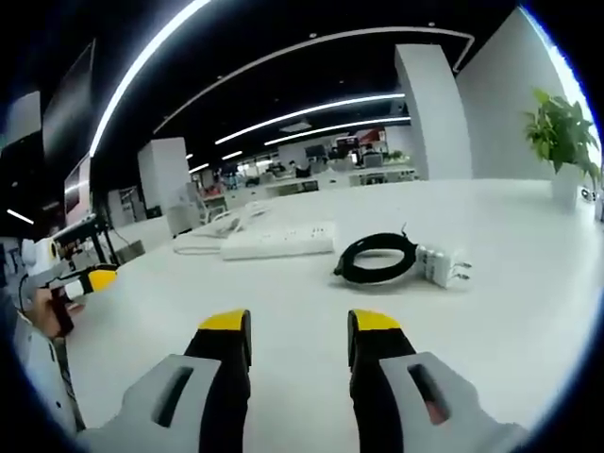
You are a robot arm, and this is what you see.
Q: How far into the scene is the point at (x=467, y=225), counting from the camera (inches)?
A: About 10.4 inches.
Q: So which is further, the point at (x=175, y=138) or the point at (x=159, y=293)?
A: The point at (x=175, y=138).
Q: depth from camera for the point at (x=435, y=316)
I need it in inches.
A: About 4.9 inches.
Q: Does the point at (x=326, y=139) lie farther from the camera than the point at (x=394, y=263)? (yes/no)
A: Yes.
